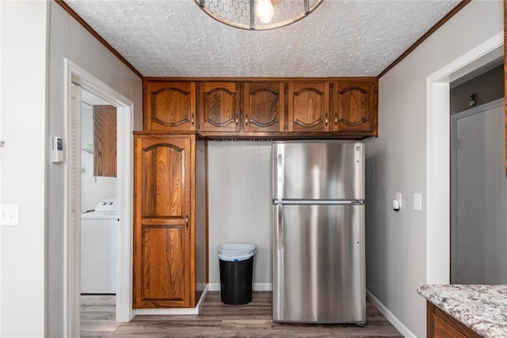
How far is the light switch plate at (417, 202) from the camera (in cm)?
226.8
